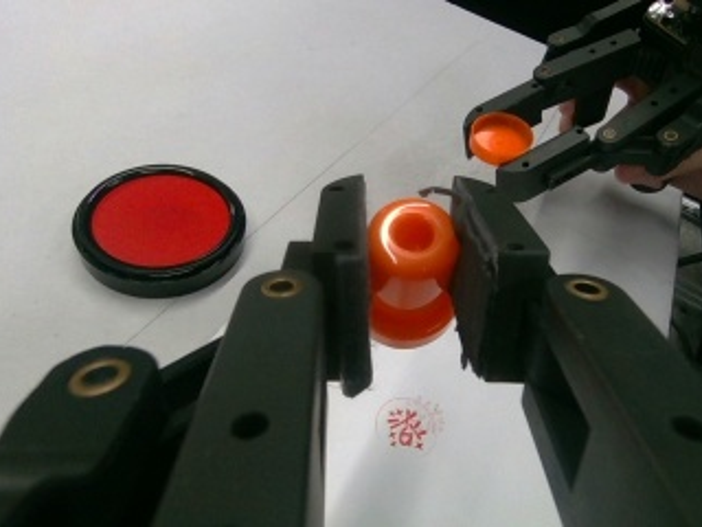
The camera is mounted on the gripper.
farther from lens, the cap or the stamp:
The cap
the cap est. width:
1.1 inches
